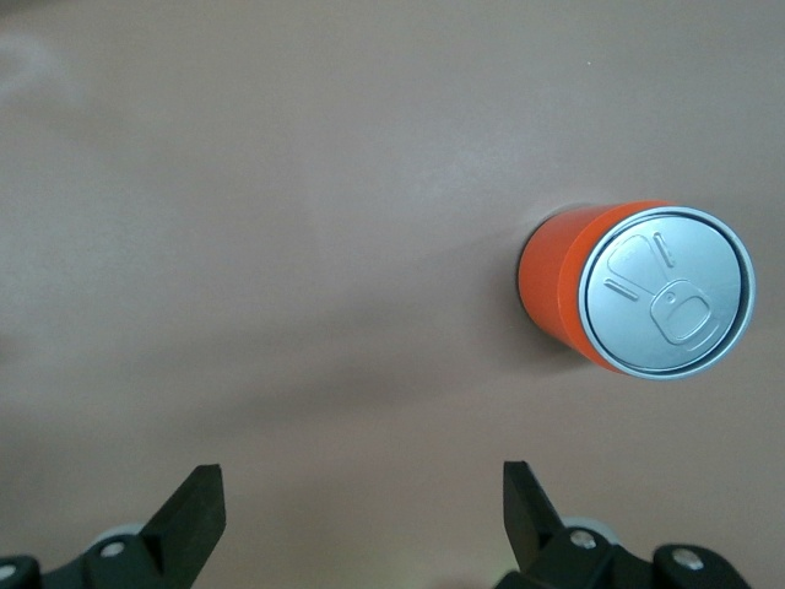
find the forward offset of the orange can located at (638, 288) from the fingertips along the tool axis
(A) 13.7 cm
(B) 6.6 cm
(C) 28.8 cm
(C) 28.8 cm
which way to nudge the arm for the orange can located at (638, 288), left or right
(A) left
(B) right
(B) right
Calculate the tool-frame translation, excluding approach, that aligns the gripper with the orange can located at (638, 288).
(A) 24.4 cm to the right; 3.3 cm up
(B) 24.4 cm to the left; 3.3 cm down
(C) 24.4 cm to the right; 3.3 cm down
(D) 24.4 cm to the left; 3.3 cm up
(A) 24.4 cm to the right; 3.3 cm up
